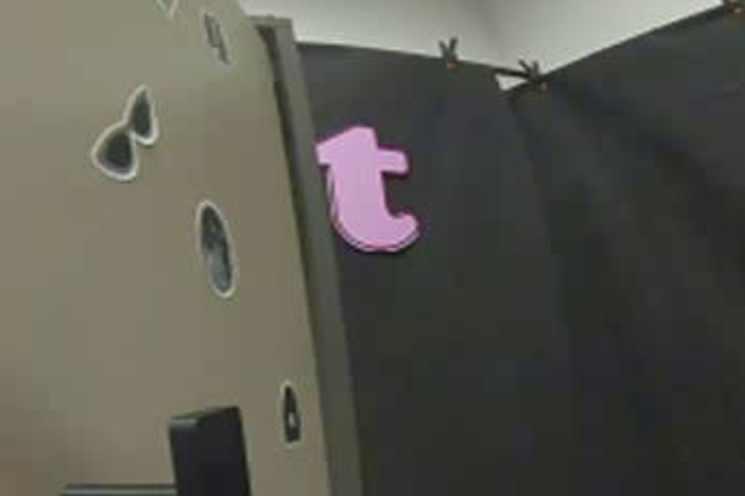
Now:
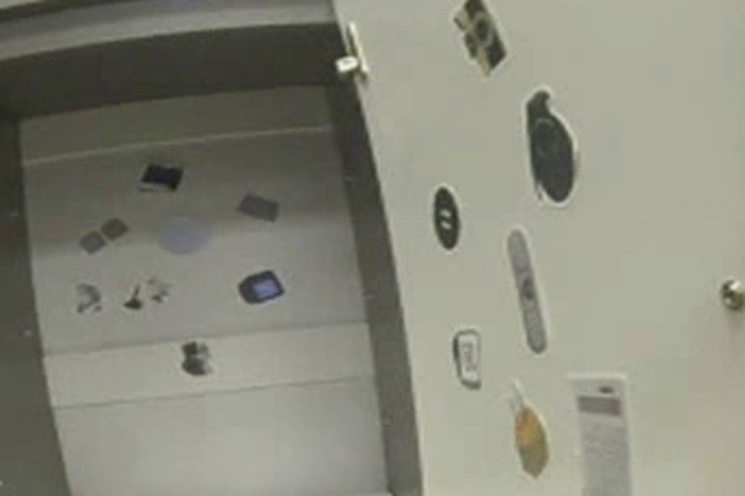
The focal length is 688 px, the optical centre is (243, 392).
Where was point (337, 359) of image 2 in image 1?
hidden
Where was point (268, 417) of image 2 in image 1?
hidden
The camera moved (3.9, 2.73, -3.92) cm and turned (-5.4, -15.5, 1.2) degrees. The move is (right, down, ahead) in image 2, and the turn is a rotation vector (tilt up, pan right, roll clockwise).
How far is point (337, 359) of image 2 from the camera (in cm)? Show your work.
In image 1: hidden, so can't triangulate
Depth ≈ 86.2 cm
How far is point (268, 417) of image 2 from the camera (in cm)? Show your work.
In image 1: hidden, so can't triangulate
Depth ≈ 86.6 cm
